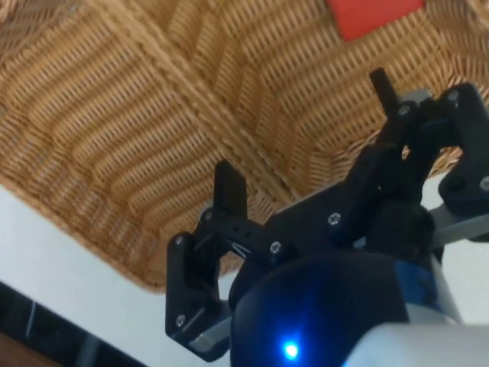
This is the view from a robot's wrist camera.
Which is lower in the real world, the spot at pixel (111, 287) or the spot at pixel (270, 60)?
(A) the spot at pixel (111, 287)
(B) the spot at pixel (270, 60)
A
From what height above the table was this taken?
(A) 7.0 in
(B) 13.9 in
B
